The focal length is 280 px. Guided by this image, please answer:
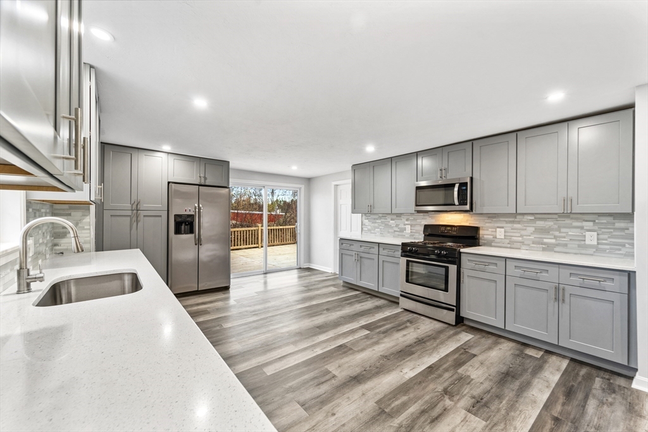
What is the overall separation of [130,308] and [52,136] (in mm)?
909

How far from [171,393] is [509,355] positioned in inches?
117

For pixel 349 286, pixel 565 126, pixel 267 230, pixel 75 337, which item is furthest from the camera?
pixel 267 230

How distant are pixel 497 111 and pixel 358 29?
178cm

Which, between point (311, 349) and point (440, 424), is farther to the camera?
point (311, 349)

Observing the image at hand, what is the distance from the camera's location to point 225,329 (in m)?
3.08

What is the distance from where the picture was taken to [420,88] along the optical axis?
2094 mm

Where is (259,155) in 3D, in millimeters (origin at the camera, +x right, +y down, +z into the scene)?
(-1002, -938, 4336)

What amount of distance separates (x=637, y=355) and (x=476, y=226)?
183 centimetres

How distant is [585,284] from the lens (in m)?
2.39

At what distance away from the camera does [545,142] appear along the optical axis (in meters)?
2.85

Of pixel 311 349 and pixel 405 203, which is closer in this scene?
pixel 311 349

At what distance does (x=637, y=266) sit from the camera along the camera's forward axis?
2.07 meters

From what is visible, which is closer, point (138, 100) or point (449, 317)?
point (138, 100)

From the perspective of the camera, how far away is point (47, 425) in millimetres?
511

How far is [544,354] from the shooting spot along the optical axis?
8.53ft

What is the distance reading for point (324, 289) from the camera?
187 inches

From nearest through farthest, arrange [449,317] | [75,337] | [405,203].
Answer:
[75,337], [449,317], [405,203]

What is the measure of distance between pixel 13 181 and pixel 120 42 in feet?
3.64

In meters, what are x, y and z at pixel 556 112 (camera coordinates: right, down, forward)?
(2.15, -0.95, 2.56)

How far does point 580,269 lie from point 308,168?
4.17 metres

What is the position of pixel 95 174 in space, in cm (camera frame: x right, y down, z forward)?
(-166, -30, 201)

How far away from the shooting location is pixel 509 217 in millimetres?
3367
